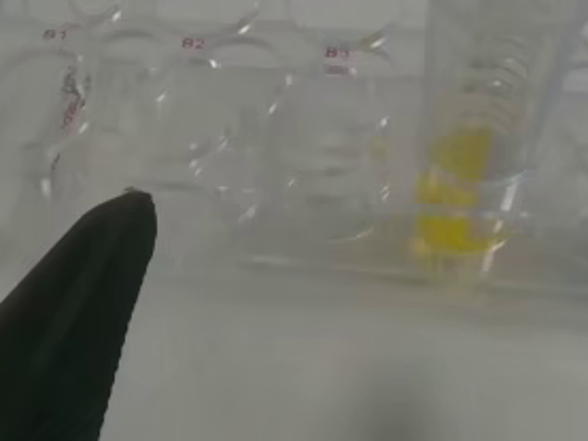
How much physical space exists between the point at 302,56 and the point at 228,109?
0.030 m

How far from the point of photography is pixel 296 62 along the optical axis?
22.9 centimetres

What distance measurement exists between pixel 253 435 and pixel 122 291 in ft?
0.372

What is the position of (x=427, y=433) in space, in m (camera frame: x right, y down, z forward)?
(0.040, 0.063, 0.198)

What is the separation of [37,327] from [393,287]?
0.144 metres

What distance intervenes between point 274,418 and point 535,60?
0.421 feet

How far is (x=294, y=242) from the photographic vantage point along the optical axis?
0.749 feet

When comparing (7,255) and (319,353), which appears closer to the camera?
(319,353)

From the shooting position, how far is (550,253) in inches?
8.44

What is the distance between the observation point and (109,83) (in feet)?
0.841

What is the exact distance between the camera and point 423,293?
21.6cm

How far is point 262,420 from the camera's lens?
206 millimetres

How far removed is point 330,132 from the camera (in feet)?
0.738

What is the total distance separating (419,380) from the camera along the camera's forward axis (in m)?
0.205

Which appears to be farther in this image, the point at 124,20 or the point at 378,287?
the point at 124,20

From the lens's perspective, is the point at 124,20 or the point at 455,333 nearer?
the point at 455,333

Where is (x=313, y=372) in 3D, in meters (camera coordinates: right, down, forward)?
(0.006, 0.047, 0.210)

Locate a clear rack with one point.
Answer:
[102,98]
